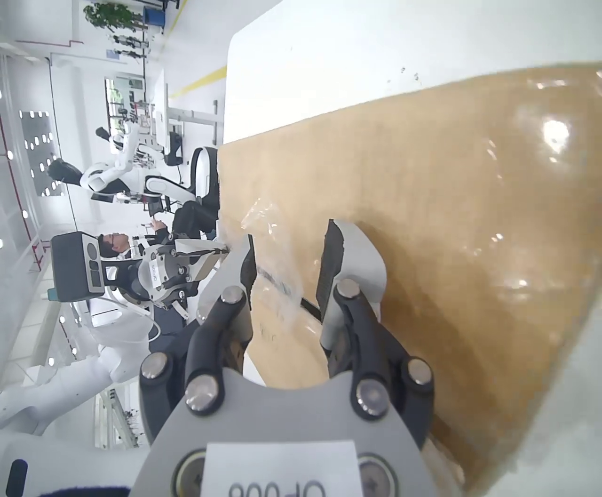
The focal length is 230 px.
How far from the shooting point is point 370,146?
0.293 ft

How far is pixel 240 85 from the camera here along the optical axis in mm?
583

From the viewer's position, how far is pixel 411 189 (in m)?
0.078

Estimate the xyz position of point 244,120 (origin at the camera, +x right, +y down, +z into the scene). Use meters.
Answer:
(-0.125, -0.314, 0.580)

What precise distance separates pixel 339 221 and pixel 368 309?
4.4cm

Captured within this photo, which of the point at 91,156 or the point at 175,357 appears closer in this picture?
the point at 175,357

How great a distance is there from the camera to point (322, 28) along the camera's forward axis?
1.023ft

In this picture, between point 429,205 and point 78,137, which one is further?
point 78,137

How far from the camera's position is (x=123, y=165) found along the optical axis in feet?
6.082

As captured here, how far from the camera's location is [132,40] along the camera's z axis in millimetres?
4529

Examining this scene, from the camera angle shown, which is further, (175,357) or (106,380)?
(106,380)

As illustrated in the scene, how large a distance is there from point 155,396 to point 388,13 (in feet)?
1.204

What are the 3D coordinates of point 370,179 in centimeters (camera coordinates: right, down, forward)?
(3.2, -2.6, 9.3)

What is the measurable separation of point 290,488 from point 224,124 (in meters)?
0.813

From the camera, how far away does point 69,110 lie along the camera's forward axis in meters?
4.538

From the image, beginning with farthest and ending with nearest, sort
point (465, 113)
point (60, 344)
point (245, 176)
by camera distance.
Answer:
point (60, 344), point (245, 176), point (465, 113)

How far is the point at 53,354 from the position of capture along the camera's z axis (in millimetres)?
4268

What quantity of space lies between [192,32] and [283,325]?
4.274m

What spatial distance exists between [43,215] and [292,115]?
24.641 feet

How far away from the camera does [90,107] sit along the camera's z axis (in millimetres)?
4745

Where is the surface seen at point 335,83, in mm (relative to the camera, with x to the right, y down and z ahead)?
(61, -223, 309)

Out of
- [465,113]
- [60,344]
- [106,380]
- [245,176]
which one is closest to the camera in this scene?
[465,113]

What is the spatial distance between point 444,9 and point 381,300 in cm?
27.3
